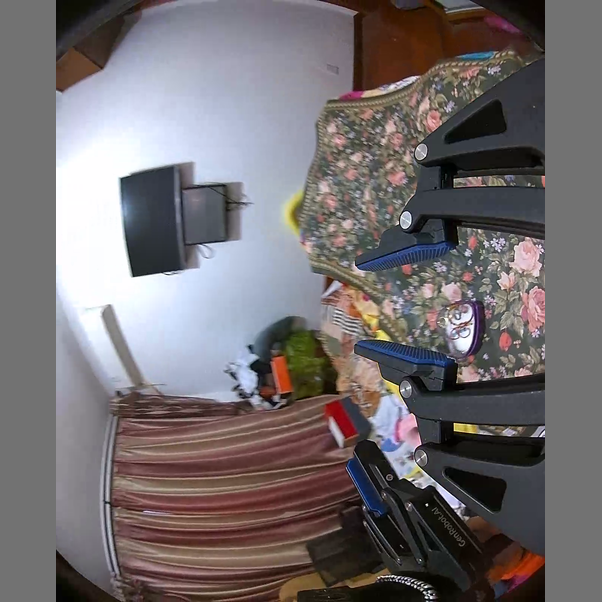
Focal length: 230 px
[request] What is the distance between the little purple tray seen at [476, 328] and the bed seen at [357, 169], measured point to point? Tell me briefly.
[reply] Straight line: 25.4 inches.
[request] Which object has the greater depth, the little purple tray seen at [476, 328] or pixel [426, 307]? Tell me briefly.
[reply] Pixel [426, 307], I'd say.
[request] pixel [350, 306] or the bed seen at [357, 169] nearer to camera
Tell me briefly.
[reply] The bed seen at [357, 169].
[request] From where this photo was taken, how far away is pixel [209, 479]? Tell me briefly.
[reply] Close to 54.0 inches.
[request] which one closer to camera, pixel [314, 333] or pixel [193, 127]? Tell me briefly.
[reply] Pixel [193, 127].
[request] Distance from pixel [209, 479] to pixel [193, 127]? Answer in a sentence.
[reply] They're about 101.8 inches apart.
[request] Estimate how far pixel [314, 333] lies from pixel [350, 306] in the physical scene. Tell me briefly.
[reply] Straight line: 38.4 inches.
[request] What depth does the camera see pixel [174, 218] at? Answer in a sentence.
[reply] It's about 50.3 inches away.
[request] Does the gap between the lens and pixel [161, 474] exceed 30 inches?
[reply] yes
